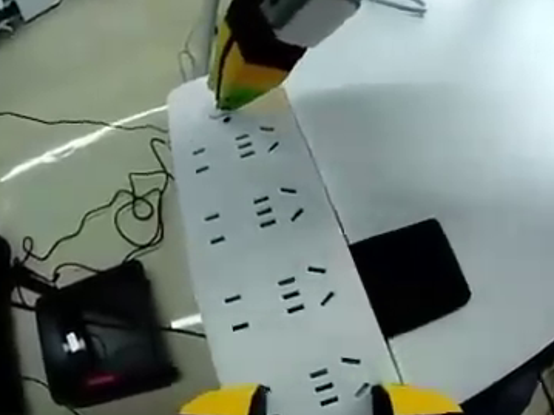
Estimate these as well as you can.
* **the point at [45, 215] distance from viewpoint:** 1.045 m
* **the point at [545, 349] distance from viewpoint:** 0.129 m
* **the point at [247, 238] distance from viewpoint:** 0.151 m
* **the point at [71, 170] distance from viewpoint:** 1.133 m
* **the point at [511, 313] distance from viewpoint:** 0.137 m
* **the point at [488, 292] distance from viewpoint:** 0.144 m
